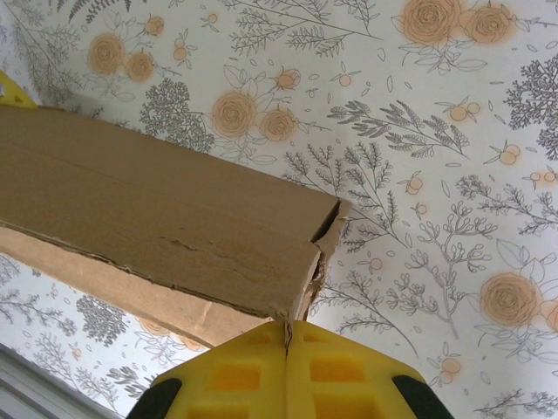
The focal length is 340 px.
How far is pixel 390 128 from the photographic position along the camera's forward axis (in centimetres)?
26.5

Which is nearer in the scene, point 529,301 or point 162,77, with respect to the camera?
point 529,301

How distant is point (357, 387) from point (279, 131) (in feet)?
0.80

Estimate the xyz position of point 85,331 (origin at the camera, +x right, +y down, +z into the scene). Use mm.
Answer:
(-194, 121, 333)

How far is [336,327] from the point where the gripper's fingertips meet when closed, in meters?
0.20

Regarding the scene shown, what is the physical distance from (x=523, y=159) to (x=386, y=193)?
0.10 metres

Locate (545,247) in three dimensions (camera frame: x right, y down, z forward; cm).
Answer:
(18.9, 2.7, 24.1)

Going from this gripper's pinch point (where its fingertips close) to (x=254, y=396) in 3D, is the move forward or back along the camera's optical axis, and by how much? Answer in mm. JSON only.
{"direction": "back", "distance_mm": 36}

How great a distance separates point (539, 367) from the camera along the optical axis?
0.797 feet

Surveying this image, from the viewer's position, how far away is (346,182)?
0.898 feet

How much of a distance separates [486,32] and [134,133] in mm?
300

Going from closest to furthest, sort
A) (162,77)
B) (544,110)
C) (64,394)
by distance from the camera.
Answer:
(544,110) → (162,77) → (64,394)

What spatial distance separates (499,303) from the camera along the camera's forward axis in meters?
0.25

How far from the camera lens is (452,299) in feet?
0.84

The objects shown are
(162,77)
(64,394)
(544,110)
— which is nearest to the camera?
(544,110)

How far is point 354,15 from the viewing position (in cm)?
27.1

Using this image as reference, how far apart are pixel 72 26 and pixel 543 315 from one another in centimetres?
48.0

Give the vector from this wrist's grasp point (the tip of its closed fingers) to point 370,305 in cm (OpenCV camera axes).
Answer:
(6.9, 4.0, 17.7)

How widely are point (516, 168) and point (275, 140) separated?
0.603 feet

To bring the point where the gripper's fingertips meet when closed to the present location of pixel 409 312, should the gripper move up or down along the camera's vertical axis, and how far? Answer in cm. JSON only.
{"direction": "down", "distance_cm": 4.5}

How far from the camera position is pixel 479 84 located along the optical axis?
0.25 m

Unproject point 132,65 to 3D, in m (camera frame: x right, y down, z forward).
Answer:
(-0.140, -0.136, 0.318)

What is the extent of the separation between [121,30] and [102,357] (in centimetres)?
31.5

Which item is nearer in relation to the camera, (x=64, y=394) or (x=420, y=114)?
(x=420, y=114)

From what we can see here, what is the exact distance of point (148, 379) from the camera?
0.32 m

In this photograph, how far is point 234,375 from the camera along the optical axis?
0.07m

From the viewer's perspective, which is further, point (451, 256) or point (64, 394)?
point (64, 394)
